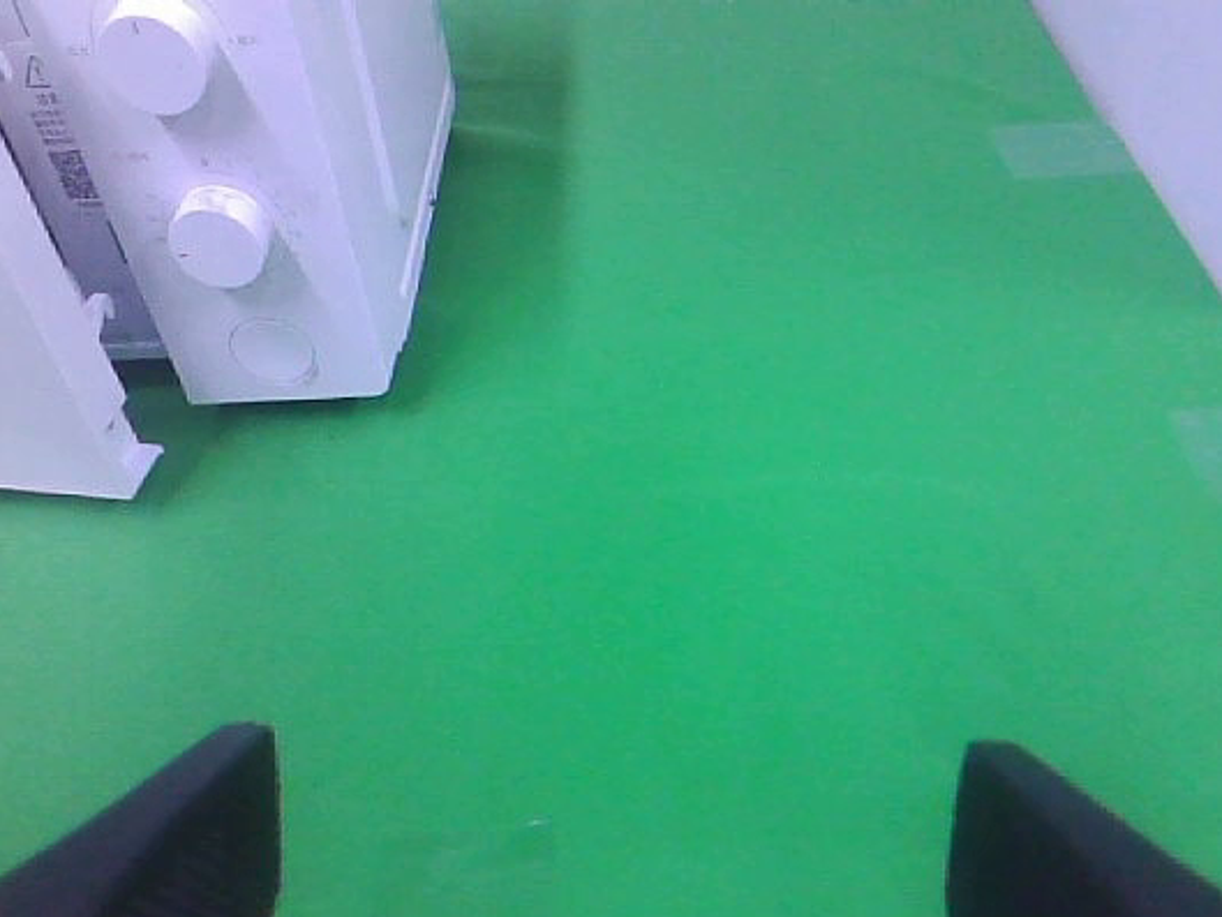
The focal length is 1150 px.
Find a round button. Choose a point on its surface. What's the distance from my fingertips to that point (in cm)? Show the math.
Where the fingertips would meet: pixel (628, 811), depth ≈ 12.0 cm
Round button: pixel (222, 232), depth ≈ 44.0 cm
Ahead = object depth − fingertip depth = 44.0 − 12.0 = 32.0 cm
Right of the fingertips ≈ -15.3 cm
Down from the fingertips ≈ -13.7 cm
Total distance = √(ahead² + right² + down²) = √(32.0² + (-15.3)² + (-13.7)²) = 38.0 cm
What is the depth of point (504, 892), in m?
0.37
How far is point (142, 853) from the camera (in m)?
0.09
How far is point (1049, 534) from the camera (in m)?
0.46
